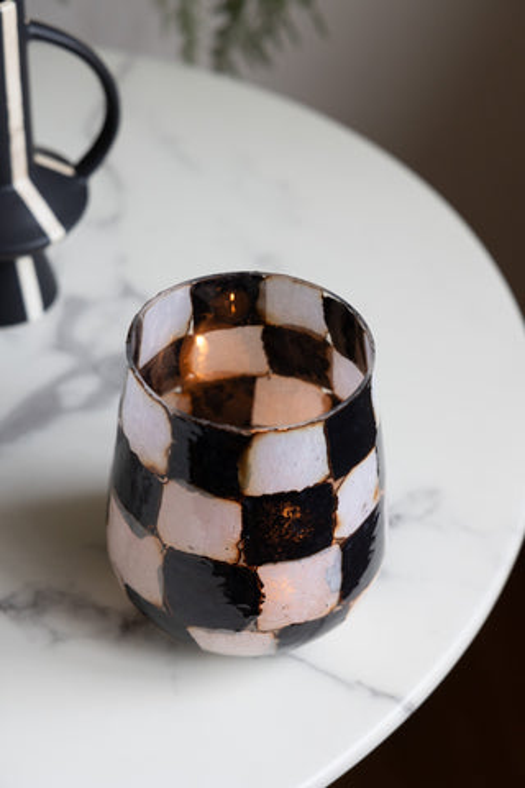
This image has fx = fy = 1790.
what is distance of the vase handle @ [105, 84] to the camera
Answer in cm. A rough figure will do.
92

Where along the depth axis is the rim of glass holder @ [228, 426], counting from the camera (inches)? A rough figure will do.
25

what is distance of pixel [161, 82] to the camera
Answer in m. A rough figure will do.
1.12

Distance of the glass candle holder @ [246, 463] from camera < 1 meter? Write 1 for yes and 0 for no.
1

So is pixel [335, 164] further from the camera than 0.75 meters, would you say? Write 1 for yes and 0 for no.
1

